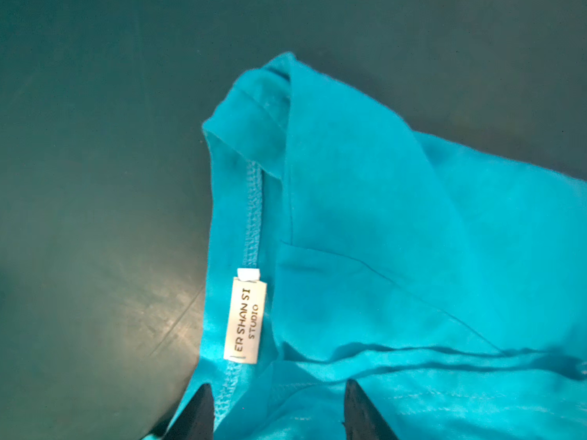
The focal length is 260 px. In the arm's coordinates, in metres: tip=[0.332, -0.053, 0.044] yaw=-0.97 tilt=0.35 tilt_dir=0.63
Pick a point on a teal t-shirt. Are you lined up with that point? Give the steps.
Teal t-shirt: pixel (442, 327)
Where the gripper would land: (277, 338)
Offset right in the picture ~ 0.074 m
Offset up in the picture ~ 0.007 m
Picture right, in the arm's axes = (cos(yaw), sin(yaw)) = (cos(-0.97), sin(-0.97)) = (0.565, -0.825)
Picture up, in the arm's axes = (-sin(yaw), cos(yaw)) = (0.825, 0.565)
Move = offset right * picture right + offset up * picture up = 0.074 * (0.565, -0.825) + 0.007 * (0.825, 0.565) = (0.048, -0.057) m
New position = tip + move = (0.332, -0.053) + (0.048, -0.057) = (0.380, -0.110) m
Length of the move = sqrt(0.048**2 + (-0.057)**2) = 0.075 m
Lined up (within 0.02 m)? 0.075 >= 0.02, so no
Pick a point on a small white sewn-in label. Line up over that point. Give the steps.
Small white sewn-in label: pixel (249, 291)
Where the gripper would land: (277, 338)
Offset right in the picture ~ -0.014 m
Offset up in the picture ~ 0.019 m
Picture right, in the arm's axes = (cos(yaw), sin(yaw)) = (cos(-0.97), sin(-0.97)) = (0.565, -0.825)
Picture up, in the arm's axes = (-sin(yaw), cos(yaw)) = (0.825, 0.565)
Move = offset right * picture right + offset up * picture up = -0.014 * (0.565, -0.825) + 0.019 * (0.825, 0.565) = (0.008, 0.022) m
New position = tip + move = (0.332, -0.053) + (0.008, 0.022) = (0.340, -0.031) m
Length of the move = sqrt(0.008**2 + 0.022**2) = 0.023 m
Already lined up (within 0.02 m)? 0.023 >= 0.02, so no
